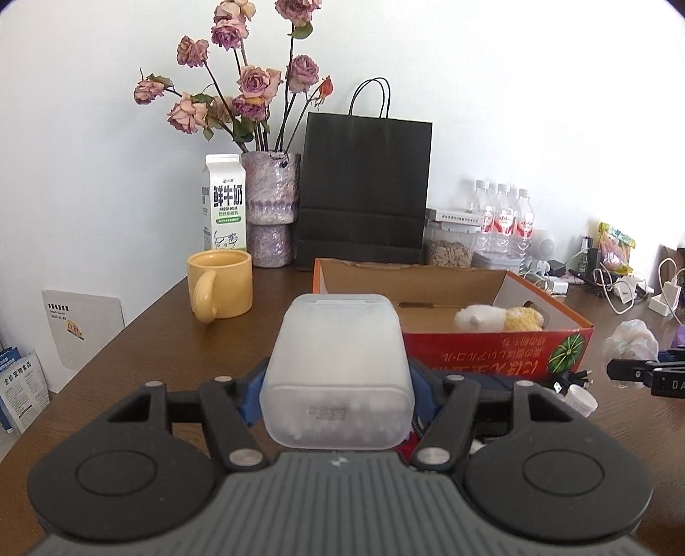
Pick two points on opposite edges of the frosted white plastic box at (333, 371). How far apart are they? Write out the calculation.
True size ≈ 5.2 cm
Edge pixels: (266, 371), (410, 372)
Apparent size = √((410 − 266)² + (372 − 371)²) = 144 px
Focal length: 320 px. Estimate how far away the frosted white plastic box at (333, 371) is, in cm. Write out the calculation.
Distance = focal length × true size / apparent size = 320 × 5.2 / 144 = 11.6 cm
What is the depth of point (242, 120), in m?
0.532
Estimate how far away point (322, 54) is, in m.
0.596
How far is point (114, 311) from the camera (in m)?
0.794
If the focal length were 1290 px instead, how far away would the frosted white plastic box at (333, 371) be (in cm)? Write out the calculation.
Distance = focal length × true size / apparent size = 1290 × 5.2 / 144 = 46.6 cm
